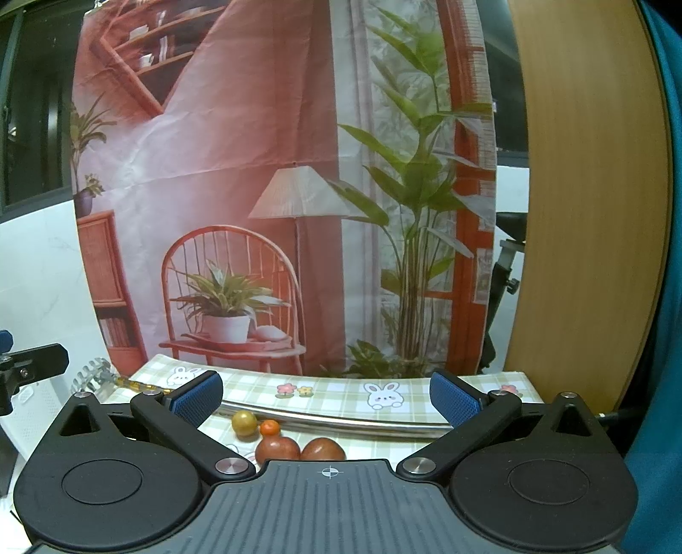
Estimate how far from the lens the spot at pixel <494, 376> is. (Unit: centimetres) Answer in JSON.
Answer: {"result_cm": 62.5}
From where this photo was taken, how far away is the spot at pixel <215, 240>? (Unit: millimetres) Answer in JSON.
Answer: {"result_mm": 782}
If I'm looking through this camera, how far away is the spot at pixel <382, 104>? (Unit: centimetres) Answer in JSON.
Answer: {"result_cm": 63.5}
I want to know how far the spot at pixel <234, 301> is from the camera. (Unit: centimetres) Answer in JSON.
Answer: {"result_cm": 84.1}
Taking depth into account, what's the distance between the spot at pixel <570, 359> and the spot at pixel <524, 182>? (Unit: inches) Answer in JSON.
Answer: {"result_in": 34.8}
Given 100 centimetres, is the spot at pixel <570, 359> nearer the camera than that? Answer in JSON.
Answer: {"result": true}
